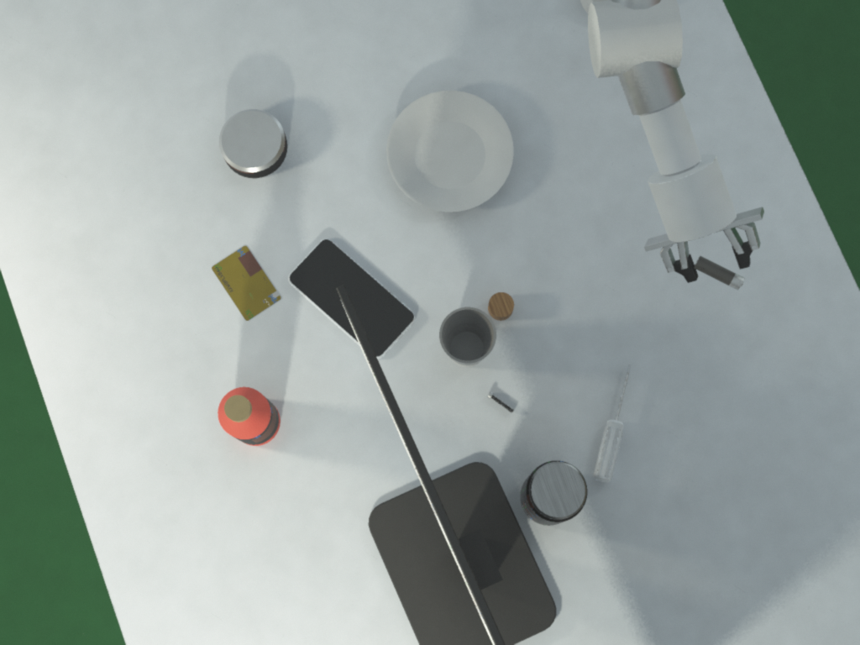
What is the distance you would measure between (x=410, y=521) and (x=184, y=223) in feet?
1.58

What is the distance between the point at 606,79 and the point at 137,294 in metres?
0.67

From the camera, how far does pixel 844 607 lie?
150.6 cm

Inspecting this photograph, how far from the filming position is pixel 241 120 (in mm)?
1600

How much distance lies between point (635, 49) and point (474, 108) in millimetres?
477

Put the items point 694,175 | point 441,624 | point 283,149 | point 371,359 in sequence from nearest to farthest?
point 371,359 → point 694,175 → point 441,624 → point 283,149

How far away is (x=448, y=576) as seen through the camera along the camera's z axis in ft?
4.96

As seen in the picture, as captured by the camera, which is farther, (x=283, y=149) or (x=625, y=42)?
(x=283, y=149)

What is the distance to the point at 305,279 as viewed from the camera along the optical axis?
158.6cm

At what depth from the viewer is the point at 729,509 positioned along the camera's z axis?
5.022 feet

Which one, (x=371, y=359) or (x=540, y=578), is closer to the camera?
(x=371, y=359)

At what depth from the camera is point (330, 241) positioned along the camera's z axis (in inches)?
62.81

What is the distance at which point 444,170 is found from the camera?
1615mm

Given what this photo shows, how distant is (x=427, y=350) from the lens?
1.57 meters

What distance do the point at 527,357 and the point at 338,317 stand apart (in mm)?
244

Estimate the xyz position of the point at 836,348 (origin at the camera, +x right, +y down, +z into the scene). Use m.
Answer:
(0.511, 0.032, 1.566)

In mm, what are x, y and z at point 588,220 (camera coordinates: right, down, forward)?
(204, -132, 1603)

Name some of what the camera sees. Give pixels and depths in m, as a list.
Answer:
- cup [467,336]: 1.573 m
- bottle [249,416]: 1.431 m
